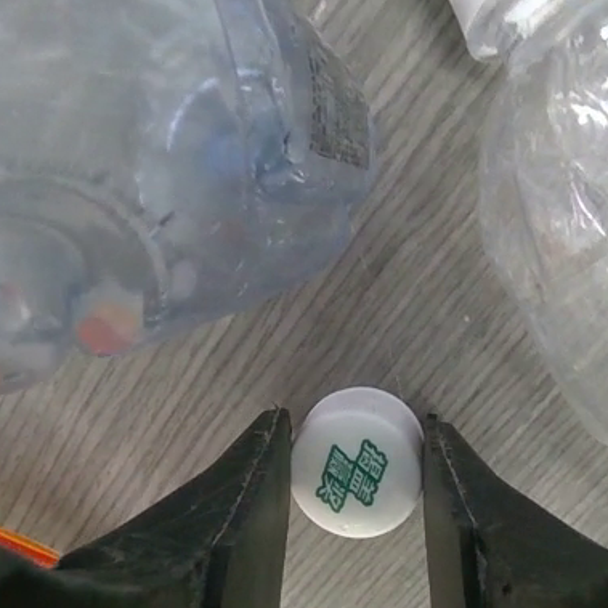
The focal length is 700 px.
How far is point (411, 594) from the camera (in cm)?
16.3
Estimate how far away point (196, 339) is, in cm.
15.6
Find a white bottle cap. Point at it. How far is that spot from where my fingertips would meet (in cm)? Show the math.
Where the fingertips would meet: pixel (356, 437), depth ≈ 14.9 cm
White bottle cap: pixel (360, 437), depth ≈ 13.9 cm
Forward = object depth - fingertip depth = 13.9 - 14.9 = -1.0 cm
Right of the fingertips ≈ 0.1 cm
Down from the fingertips ≈ -0.1 cm
Total distance = √(forward² + right² + down²) = √((-1.0)² + 0.1² + (-0.1)²) = 1.0 cm
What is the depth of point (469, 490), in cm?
10.2
